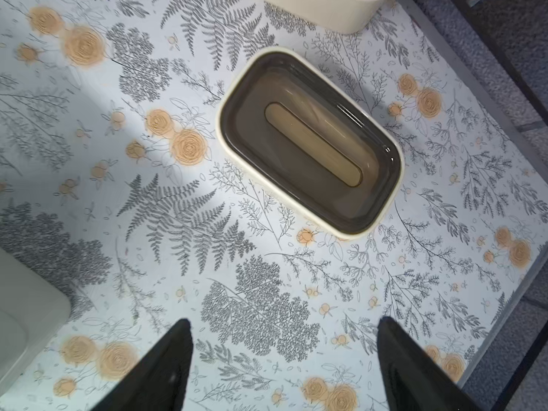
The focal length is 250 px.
Would you say the dark lid seen at column 292, row 126 is less than 83mm from the gripper's fingertips? Write 1 for yes and 0 for no.
0

